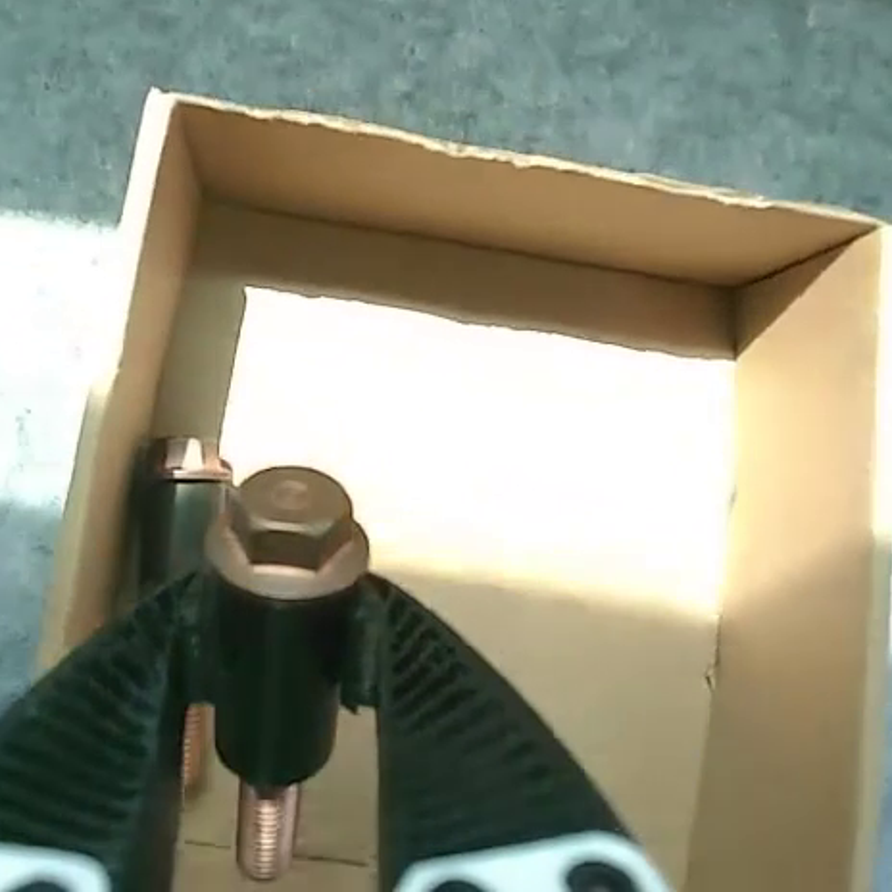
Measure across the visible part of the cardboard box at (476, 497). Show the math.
Actual size ≈ 15.0 cm
Edges: (84, 426), (886, 573)
Apparent size = √((886 − 84)² + (573 − 426)²) = 815 px
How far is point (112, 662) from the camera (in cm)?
10.1
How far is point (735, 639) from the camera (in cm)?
20.2
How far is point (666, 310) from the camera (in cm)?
21.7
